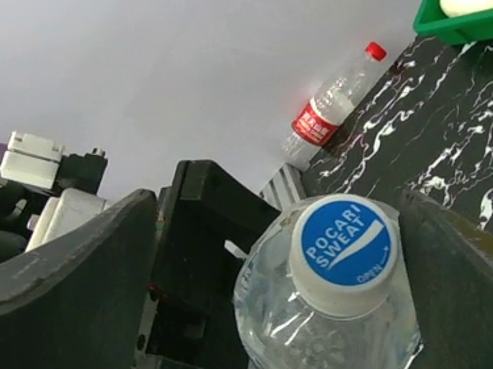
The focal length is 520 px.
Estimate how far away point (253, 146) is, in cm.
88.3
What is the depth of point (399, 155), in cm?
69.3
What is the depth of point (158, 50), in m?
0.765
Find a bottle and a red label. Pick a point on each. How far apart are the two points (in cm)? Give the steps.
Bottle: pixel (341, 92), depth ≈ 82.9 cm
Red label: pixel (309, 124), depth ≈ 83.0 cm
Difference in the image plane ≈ 7.2 cm
Depth difference = 83.0 - 82.9 = 0.1 cm
Total distance = sqrt(difference in the image plane^2 + depth difference^2) = sqrt(7.2^2 + 0.1^2) = 7.2 cm
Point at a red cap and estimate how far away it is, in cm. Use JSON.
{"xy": [374, 49], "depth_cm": 79.9}
